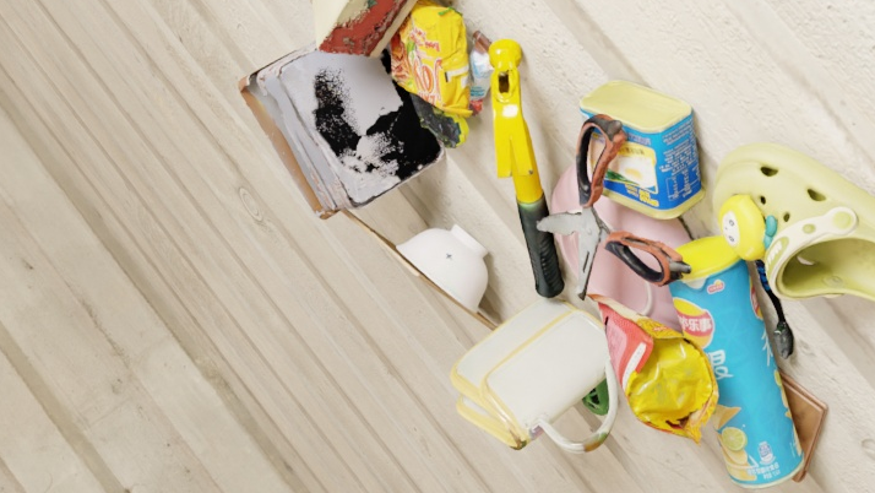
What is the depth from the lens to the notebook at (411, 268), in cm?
133.0
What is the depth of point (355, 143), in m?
1.174
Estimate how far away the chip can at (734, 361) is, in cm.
95.1
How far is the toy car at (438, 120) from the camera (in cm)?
116.9
